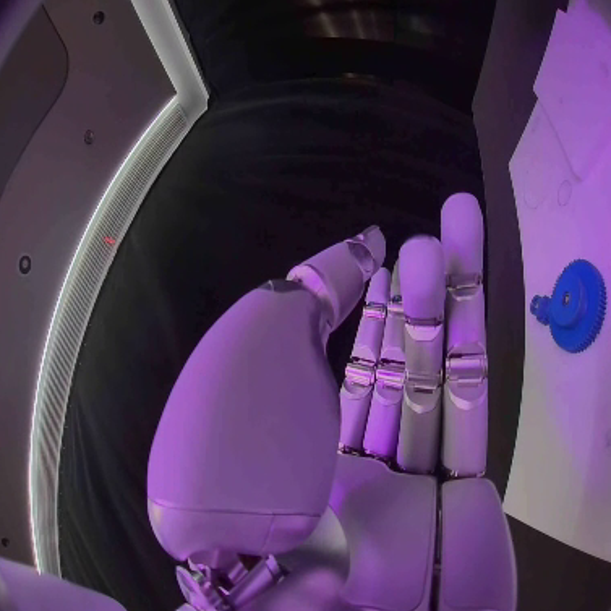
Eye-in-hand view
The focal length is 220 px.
please estimate depth for the surface at x=449, y=172 Answer: 62.4cm
Compute the depth of the surface at x=133, y=292 in camera coordinates. Answer: 82.9cm
Tell me the distance from the camera to the surface at x=508, y=243. Answer: 25.0cm
Compared with the surface at x=294, y=248, is the surface at x=224, y=226 closer to the camera? Return a boolean. Answer: False
